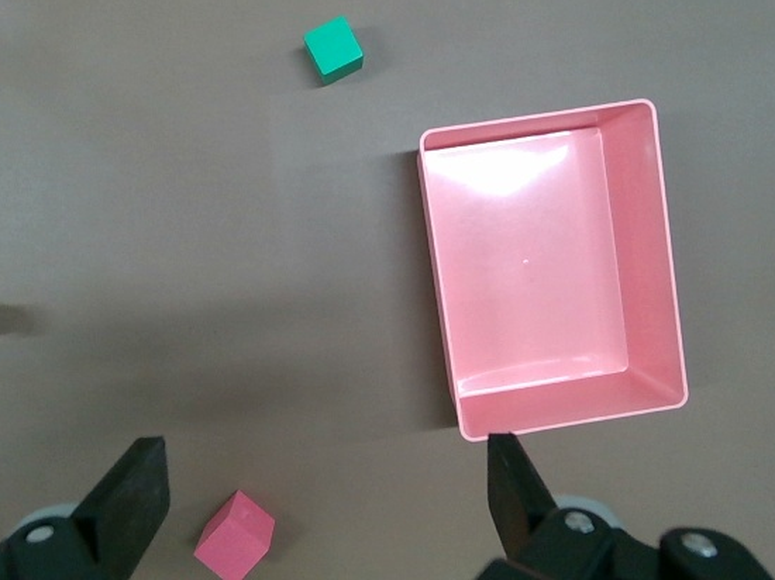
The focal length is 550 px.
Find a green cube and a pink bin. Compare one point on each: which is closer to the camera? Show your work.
Green cube: at (330, 44), depth: about 58.3 cm
Pink bin: at (547, 207), depth: about 64.5 cm
Compare the depths: 58.3 < 64.5
Closer: green cube
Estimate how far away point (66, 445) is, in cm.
65.0
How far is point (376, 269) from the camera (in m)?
0.646
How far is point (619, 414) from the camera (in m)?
0.569
